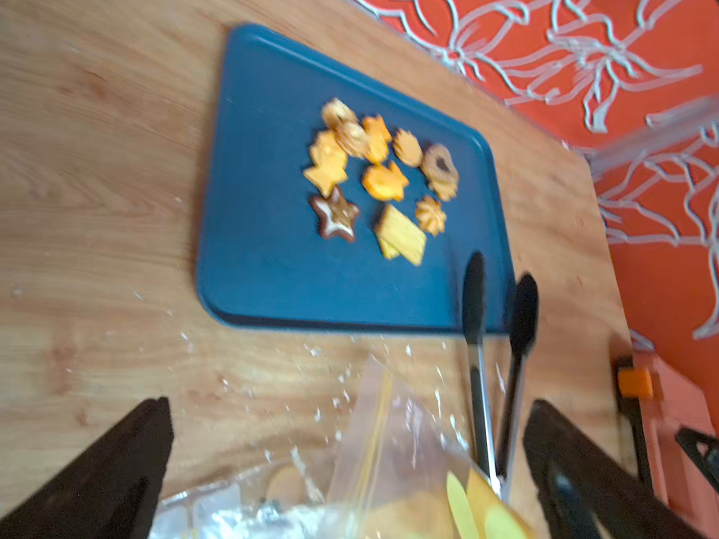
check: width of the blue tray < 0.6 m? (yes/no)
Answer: yes
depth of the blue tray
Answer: It's about 0.283 m away.
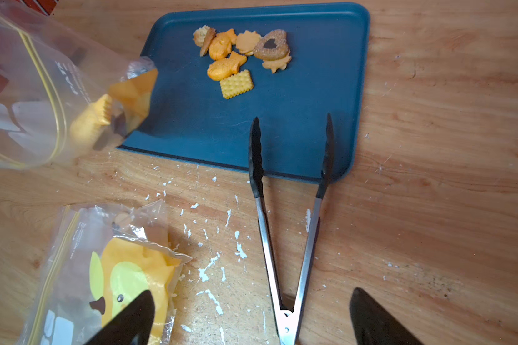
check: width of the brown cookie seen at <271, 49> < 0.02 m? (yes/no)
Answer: no
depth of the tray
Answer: It's about 0.327 m away.
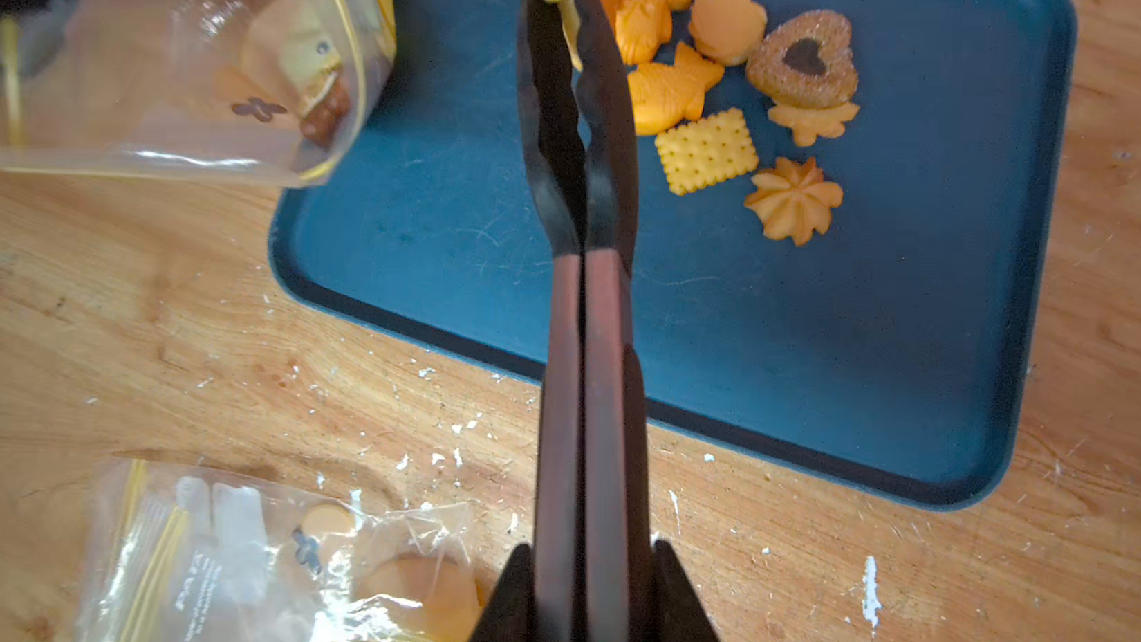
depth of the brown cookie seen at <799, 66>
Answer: It's about 0.229 m away.
